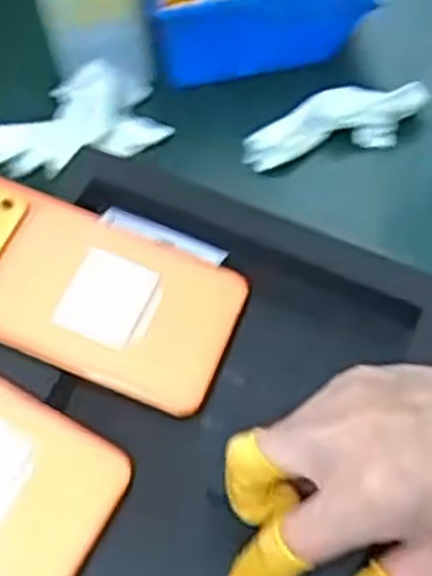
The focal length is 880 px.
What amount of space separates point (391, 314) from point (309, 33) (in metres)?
0.179

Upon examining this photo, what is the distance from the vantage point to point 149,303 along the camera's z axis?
0.413 meters

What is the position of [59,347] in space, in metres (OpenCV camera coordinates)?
(-0.071, 0.026, 0.402)

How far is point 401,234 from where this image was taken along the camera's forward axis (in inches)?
19.06

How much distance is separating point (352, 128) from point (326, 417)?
0.678 feet

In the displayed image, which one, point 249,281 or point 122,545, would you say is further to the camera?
point 249,281

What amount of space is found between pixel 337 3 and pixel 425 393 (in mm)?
238

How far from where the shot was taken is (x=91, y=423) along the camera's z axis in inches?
15.45

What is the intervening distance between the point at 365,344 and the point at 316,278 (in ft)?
0.128

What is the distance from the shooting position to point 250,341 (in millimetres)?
413

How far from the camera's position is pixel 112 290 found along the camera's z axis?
0.418 metres

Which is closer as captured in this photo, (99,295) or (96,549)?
(96,549)

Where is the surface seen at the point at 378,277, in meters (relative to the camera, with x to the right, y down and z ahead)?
(0.075, -0.005, 0.407)

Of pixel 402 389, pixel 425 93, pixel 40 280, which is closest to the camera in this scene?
pixel 402 389

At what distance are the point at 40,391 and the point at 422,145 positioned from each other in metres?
0.251

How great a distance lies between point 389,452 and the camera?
0.319m

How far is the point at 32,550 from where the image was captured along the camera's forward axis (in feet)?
1.198

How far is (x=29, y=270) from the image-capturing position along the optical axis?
0.415m

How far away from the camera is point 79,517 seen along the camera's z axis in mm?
373

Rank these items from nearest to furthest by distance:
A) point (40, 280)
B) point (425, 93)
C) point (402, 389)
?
point (402, 389), point (40, 280), point (425, 93)

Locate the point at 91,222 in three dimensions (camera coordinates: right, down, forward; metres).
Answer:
(-0.062, -0.033, 0.435)

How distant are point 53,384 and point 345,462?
0.463 ft

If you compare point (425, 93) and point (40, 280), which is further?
point (425, 93)
